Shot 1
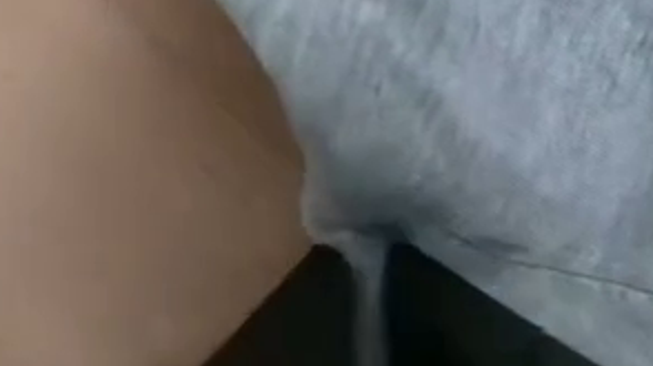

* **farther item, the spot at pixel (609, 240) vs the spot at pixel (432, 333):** spot at pixel (609, 240)
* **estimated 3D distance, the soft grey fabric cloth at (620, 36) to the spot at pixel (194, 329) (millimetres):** 77
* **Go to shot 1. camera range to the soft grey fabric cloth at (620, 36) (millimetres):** 110
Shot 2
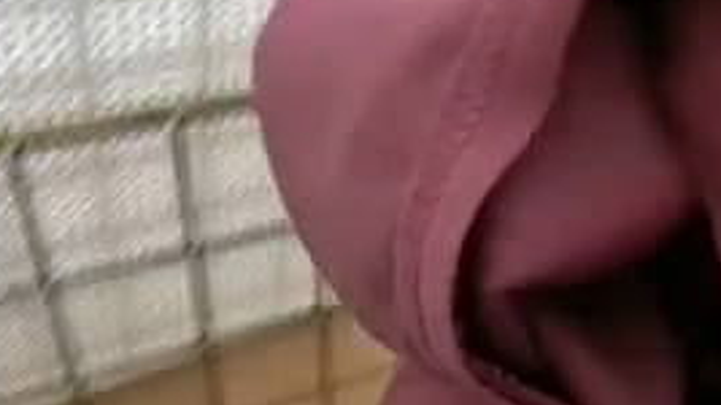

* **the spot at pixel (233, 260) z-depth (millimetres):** 216
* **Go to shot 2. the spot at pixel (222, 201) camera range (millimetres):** 202
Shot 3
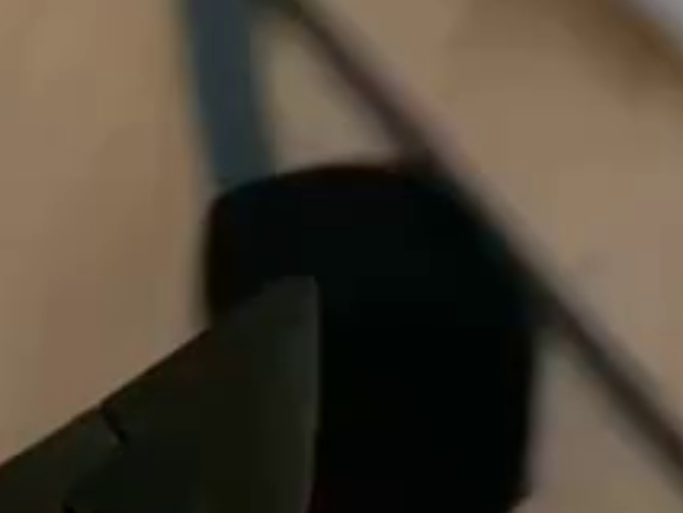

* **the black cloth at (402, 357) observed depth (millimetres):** 278
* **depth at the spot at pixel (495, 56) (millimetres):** 303
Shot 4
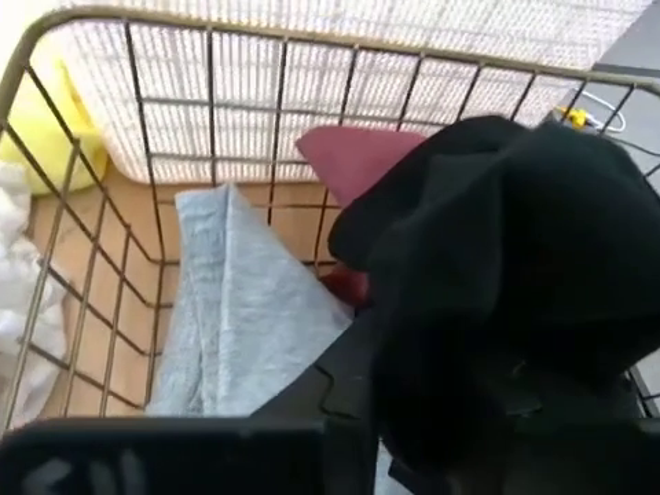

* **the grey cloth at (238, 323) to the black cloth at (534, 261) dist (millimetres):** 126
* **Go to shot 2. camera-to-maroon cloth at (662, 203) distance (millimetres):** 69
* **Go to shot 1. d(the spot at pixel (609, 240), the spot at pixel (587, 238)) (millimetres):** 4
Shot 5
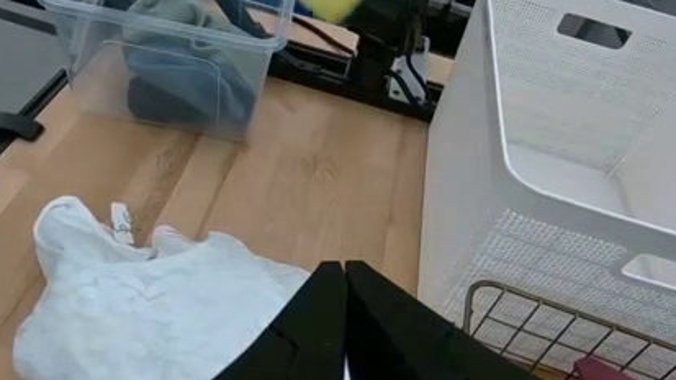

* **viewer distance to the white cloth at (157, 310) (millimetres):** 372
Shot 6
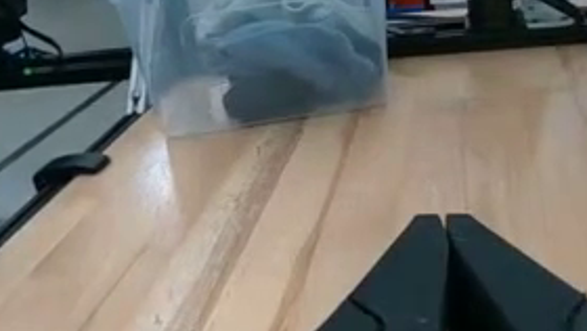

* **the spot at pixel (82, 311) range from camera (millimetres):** 421
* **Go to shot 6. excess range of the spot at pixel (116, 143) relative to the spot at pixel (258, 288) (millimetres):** 256
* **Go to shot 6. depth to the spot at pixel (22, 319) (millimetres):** 425
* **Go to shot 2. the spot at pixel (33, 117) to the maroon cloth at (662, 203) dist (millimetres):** 143
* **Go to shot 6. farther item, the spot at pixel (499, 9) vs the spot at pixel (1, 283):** spot at pixel (499, 9)
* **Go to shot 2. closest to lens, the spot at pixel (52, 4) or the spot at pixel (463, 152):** spot at pixel (463, 152)
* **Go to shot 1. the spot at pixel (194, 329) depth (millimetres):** 102
